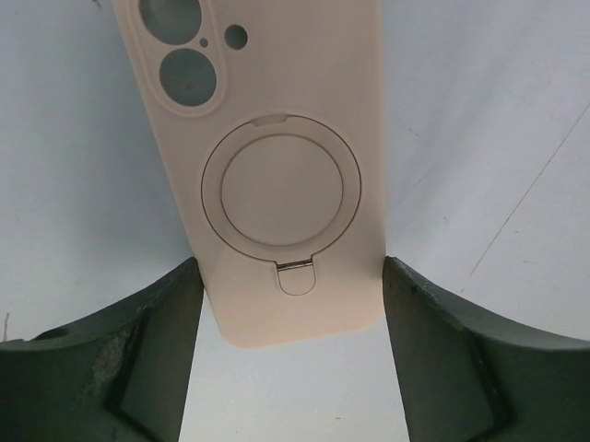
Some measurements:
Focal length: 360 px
From this vantage point, how far off is the spot at pixel <513, 305>, in meters? 0.183 m
Depth-wise, the spot at pixel <575, 212> or the spot at pixel <158, 49>: which comes first? The spot at pixel <158, 49>
Is the spot at pixel <245, 374> less than 0.4 m from the camera? Yes
0.1 m — is the spot at pixel <348, 341> closer than that to the camera? No
How far off is the spot at pixel <476, 210> from whoever took this picture, in meters? 0.152 m
From where this photo was taken, how far away is the spot at pixel <270, 280>, in meters? 0.148 m
